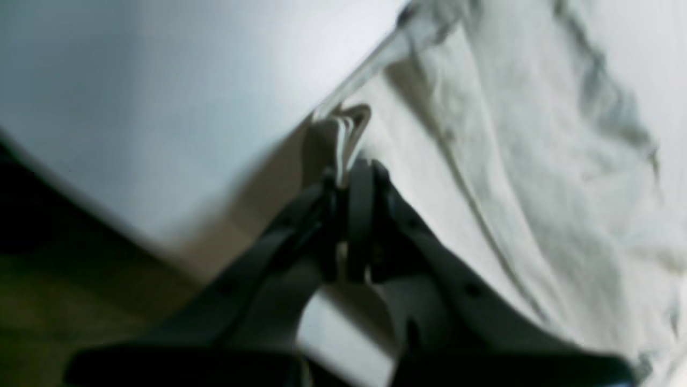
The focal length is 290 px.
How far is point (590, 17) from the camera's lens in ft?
0.632

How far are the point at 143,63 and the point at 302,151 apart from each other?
0.069 m

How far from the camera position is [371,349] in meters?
0.172

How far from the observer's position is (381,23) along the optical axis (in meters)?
0.142

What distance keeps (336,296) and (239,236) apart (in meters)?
0.061

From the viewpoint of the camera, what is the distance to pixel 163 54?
0.112 m

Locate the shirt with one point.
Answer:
(510, 162)

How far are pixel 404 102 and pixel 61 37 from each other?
0.140 meters

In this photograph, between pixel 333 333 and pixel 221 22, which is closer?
pixel 221 22

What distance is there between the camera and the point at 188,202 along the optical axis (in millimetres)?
124

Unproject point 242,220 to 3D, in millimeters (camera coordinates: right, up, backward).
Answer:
(-49, -11, -133)

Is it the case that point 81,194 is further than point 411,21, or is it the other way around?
point 411,21

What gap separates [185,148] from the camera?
4.74 inches

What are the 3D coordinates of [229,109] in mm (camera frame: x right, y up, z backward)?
(-51, 37, -124)

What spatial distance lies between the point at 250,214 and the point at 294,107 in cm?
5.3

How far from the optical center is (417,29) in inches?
5.83

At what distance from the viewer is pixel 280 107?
131 mm
